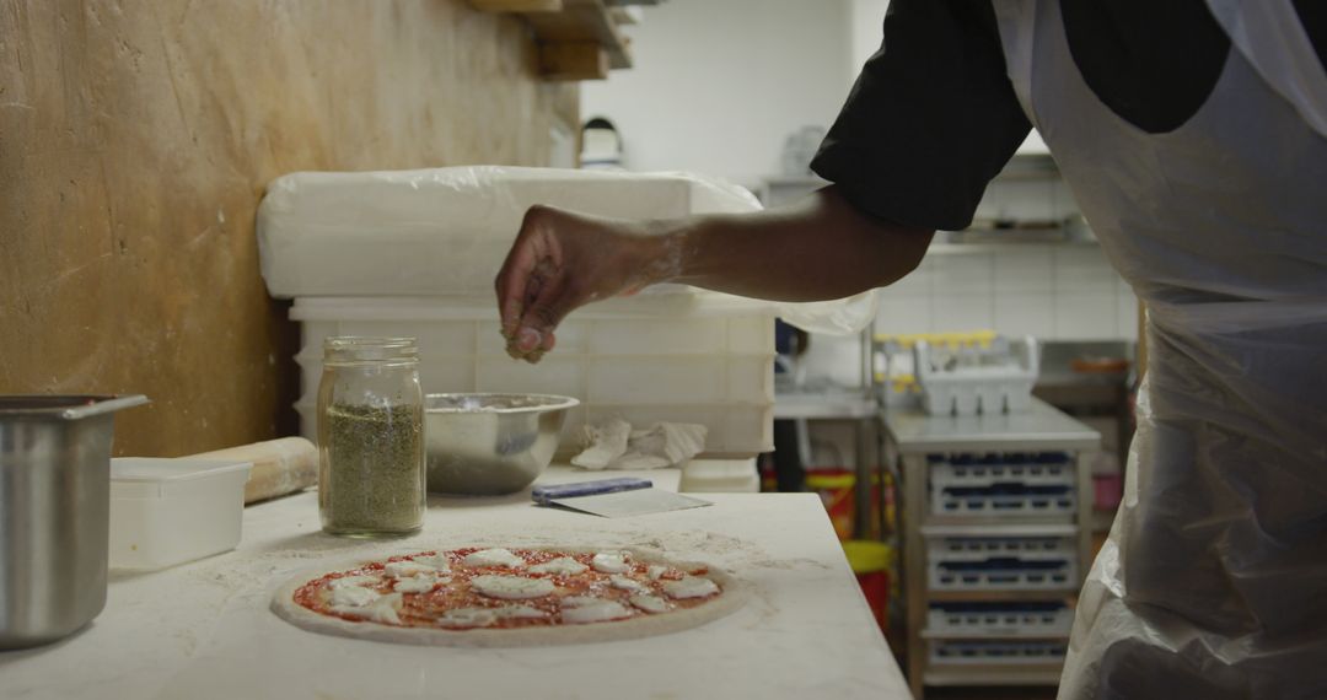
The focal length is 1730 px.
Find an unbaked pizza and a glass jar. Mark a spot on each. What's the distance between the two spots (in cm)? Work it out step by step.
Unbaked pizza: at (508, 596), depth ≈ 115.2 cm
Glass jar: at (371, 437), depth ≈ 133.6 cm
Difference across the image ≈ 15.4 cm
Depth difference = 133.6 − 115.2 = 18.4 cm
Distance = √(difference across the image² + depth difference²) = √(15.4² + 18.4²) = 24.0 cm
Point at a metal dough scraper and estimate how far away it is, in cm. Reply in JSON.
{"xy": [613, 497], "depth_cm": 151.1}
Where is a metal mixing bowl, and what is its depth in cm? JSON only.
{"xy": [490, 440], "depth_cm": 149.9}
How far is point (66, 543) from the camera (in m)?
1.078
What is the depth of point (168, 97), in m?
1.518
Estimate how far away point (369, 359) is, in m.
1.349
